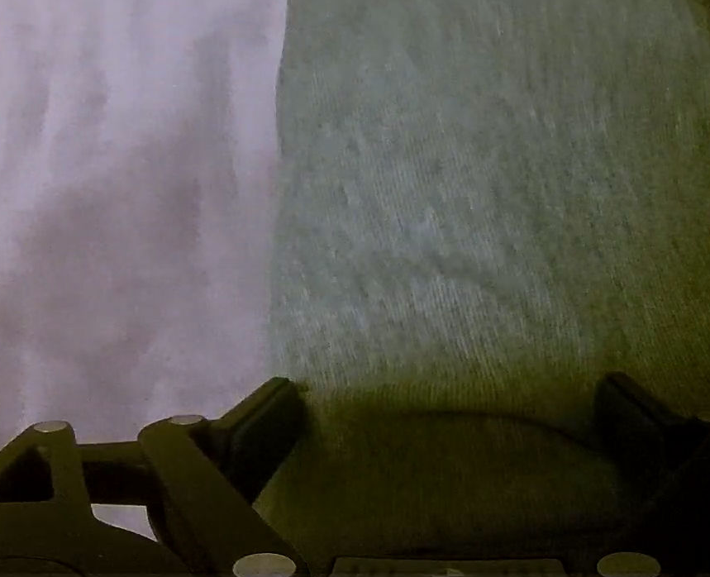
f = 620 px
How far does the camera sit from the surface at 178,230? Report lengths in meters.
0.224 m, roughly.
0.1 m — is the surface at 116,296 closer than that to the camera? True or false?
False.
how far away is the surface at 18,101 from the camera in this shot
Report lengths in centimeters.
Estimated at 25.8 cm.
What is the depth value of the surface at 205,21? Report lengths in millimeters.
The depth is 275 mm.
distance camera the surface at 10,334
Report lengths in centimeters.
Roughly 20.6 cm from the viewpoint.
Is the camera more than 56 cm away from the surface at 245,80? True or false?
False.
